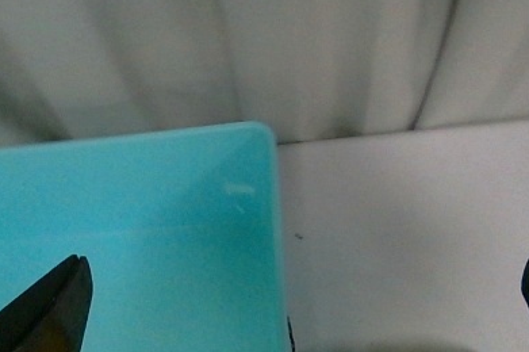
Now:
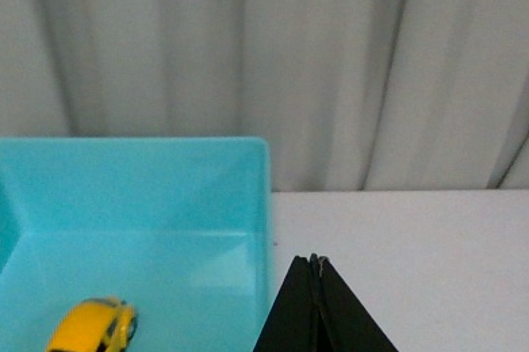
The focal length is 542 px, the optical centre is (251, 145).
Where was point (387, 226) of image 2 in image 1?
[452, 188]
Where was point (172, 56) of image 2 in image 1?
[113, 4]
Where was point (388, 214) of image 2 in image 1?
[453, 166]
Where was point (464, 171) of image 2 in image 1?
out of view
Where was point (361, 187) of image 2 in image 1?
[414, 125]
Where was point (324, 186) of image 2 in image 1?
[361, 129]
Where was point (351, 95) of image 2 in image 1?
[399, 25]
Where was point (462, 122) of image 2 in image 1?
out of view
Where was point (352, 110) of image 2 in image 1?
[401, 43]
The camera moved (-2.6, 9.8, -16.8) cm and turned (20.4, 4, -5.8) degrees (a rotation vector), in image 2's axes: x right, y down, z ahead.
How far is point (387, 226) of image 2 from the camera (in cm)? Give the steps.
In image 1: (452, 188)
Lens distortion: small
Corrected for the turn = (452, 188) rotated by (-20.4, -4, 5.8) degrees = (412, 414)
Disparity in y = 414 − 226 = 188 px
Pixels from centre = 414 − 145 = 269 px
Depth = (focal length × move down − pixels from centre × move ahead) ÷ disparity = (542 × 9.8 − 269 × (-16.8)) ÷ 188 = (5311.6 − (-4519.2)) ÷ 188 = 9830.8 ÷ 188 = 52.3 cm
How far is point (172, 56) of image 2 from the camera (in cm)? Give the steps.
In image 1: (113, 4)
Lens distortion: small
Corrected for the turn = (113, 4) rotated by (-20.4, -4, 5.8) degrees = (82, 184)
Disparity in y = 184 − 56 = 128 px
Pixels from centre = 184 − 145 = 39 px
Depth = (focal length × move down − pixels from centre × move ahead) ÷ disparity = (542 × 9.8 − 39 × (-16.8)) ÷ 128 = (5311.6 − (-655.2)) ÷ 128 = 5966.8 ÷ 128 = 46.6 cm
